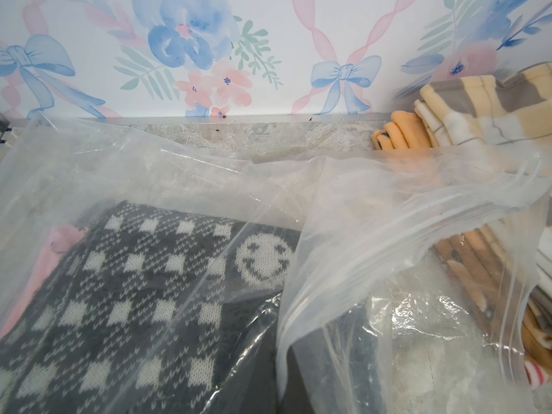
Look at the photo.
**Checking: how far is the orange blanket @ (401, 130) from the black-and-white checked knit blanket @ (122, 287)? Tell me briefly.**
Estimated: 19.3 inches.

**dist the spot at (145, 33) to the bench @ (274, 138)? Tell me briefly.**
Roughly 10.3 inches in a straight line.

**What distance separates the spot at (420, 56) from the camera? Tell me briefly.**
Somewhere near 18.4 inches.

**I want to know how far the black-and-white checked knit blanket @ (122, 287) is from the camera. Tell me briefly.**
Close to 8.3 inches.

**The plaid blanket @ (506, 107) is how far from the camera? Tell me briefly.**
17.0 inches or so.

**the orange blanket @ (401, 130) further than 40 inches from cam
Write 1 for yes and 0 for no.**
0

